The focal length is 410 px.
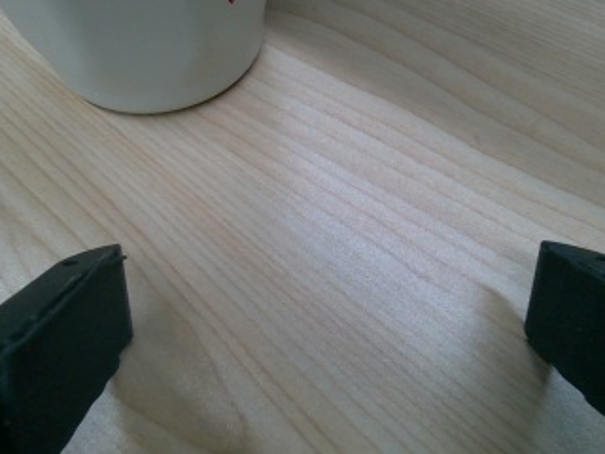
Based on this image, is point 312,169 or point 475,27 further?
point 475,27

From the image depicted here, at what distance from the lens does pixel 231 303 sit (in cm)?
9.8

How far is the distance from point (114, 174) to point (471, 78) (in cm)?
11.5

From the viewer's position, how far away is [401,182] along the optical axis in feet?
0.378

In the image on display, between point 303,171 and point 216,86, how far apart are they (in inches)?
1.49

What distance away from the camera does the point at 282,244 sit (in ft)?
0.347

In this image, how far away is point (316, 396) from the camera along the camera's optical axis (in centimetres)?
8.9

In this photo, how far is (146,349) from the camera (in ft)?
0.305

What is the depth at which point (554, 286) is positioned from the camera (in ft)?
0.251

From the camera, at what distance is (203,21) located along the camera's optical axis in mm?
101

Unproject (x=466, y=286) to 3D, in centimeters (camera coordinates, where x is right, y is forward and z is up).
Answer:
(4.0, 10.2, -1.5)

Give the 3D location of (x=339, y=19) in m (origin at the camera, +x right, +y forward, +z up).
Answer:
(0.013, 0.146, 0.074)

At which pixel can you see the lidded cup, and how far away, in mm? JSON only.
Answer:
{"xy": [148, 48], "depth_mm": 101}

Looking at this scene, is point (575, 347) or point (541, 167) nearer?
point (575, 347)

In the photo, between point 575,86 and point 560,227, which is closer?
point 560,227

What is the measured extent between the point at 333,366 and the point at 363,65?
9.6 cm

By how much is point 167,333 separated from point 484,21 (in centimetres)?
14.7

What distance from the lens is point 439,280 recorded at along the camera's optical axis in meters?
0.102
